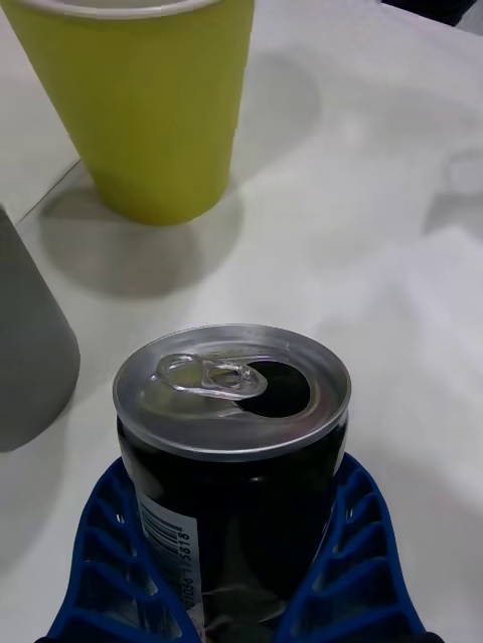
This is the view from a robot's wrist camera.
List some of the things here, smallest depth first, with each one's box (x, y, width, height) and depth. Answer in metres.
- yellow paper cup: [1, 0, 253, 224], 0.284 m
- gray cup: [0, 207, 79, 244], 0.288 m

